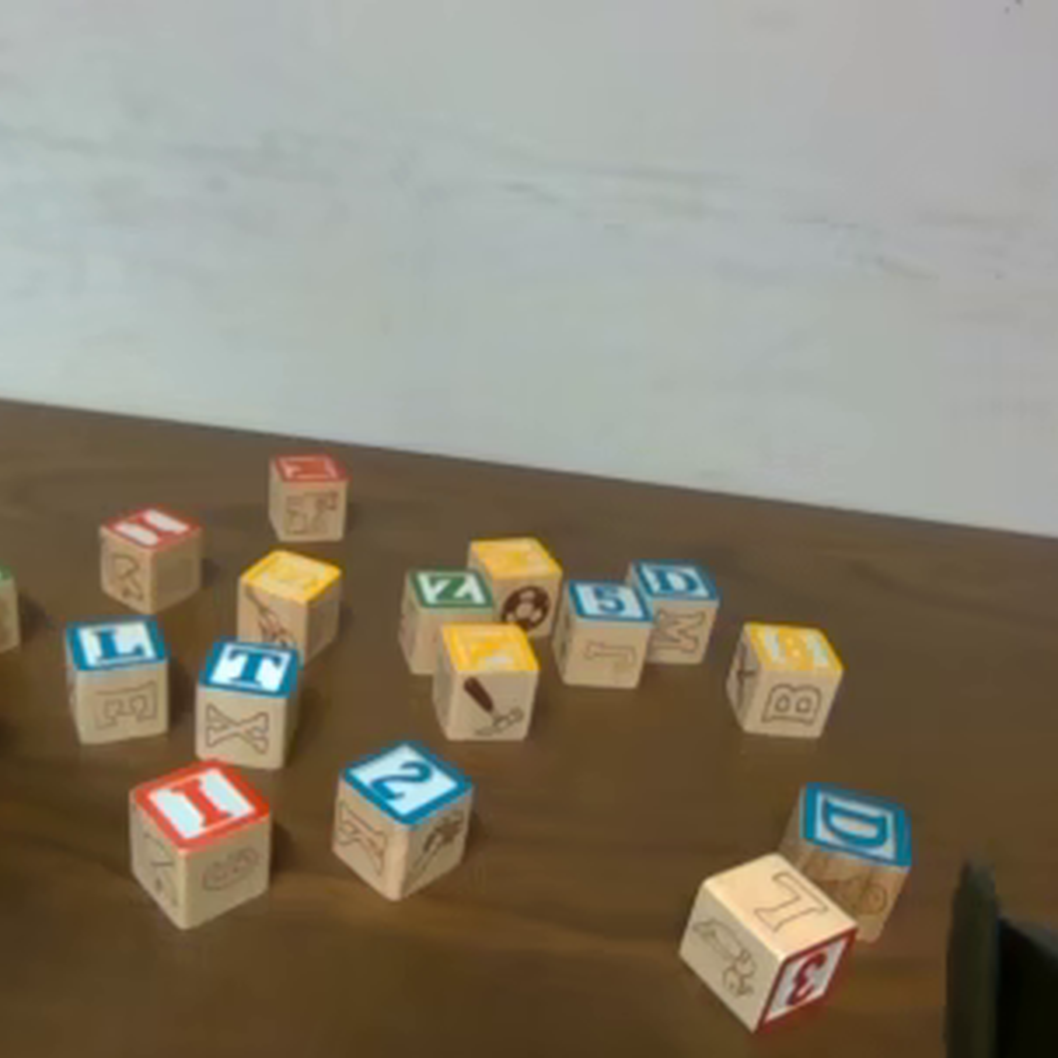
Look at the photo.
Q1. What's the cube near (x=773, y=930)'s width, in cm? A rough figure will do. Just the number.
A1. 5

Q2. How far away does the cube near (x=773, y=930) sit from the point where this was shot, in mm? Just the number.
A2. 297

